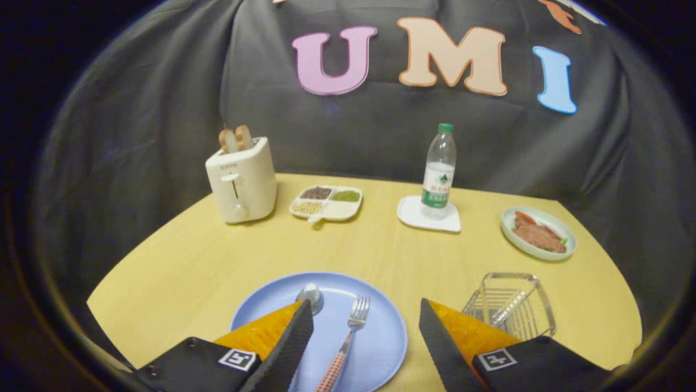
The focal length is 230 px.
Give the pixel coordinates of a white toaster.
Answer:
(241, 181)

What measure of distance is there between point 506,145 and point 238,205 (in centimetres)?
75.5

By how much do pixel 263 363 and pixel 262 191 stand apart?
1.486 ft

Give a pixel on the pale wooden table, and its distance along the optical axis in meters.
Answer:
[202, 268], 0.339 meters

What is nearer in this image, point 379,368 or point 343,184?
point 379,368

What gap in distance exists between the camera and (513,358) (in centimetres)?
4.3

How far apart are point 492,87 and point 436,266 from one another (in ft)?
1.984

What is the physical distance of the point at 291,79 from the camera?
2.187 feet

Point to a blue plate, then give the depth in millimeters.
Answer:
(376, 351), 189 millimeters

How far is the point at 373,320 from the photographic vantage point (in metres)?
0.233

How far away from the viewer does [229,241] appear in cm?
41.6

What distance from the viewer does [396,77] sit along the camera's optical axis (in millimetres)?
577

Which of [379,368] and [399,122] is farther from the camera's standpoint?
[399,122]

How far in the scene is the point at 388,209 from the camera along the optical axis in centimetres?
51.7

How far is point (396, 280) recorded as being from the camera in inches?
12.11

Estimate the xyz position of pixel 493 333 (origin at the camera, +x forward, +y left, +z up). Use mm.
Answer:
(74, -71, -78)

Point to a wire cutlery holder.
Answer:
(514, 303)

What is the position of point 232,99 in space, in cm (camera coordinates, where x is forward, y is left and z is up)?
(75.8, 48.0, 45.6)

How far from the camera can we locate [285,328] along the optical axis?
0.316ft

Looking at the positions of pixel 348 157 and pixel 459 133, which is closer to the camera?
pixel 459 133

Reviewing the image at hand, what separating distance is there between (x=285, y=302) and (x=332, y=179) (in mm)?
508
